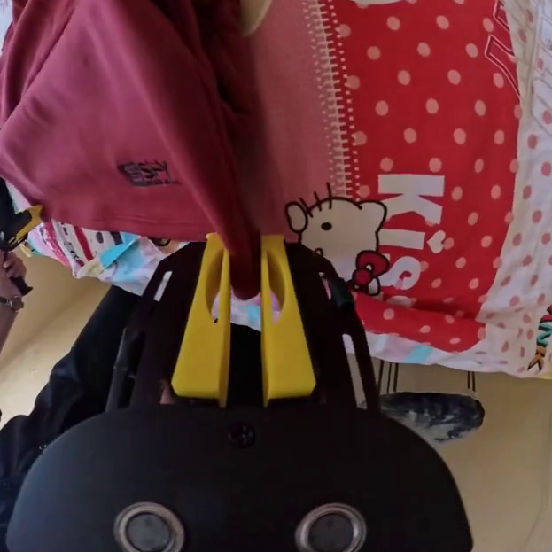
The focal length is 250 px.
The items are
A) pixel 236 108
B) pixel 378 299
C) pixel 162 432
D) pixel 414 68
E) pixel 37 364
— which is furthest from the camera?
pixel 37 364

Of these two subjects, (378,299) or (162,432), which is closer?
(162,432)

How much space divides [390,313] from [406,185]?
0.07 meters

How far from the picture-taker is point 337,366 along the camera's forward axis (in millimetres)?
70

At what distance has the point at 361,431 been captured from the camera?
0.168ft

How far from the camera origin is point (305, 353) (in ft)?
0.24

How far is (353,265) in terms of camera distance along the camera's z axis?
0.14 m

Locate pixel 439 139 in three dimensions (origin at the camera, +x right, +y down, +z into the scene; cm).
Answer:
(7.5, -5.7, 8.7)

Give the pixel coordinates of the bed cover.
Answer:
(454,102)

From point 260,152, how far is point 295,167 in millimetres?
21

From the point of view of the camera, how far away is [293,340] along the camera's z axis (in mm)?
76

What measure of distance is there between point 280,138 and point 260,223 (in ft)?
0.17

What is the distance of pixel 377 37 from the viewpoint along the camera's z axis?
0.232ft

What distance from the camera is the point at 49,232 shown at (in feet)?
1.05

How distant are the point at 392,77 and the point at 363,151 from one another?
0.04 metres

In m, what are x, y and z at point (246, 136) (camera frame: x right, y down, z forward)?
(-0.014, -0.073, 0.116)

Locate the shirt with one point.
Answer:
(126, 75)

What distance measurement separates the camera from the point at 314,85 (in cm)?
9.2

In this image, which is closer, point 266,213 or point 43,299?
point 266,213
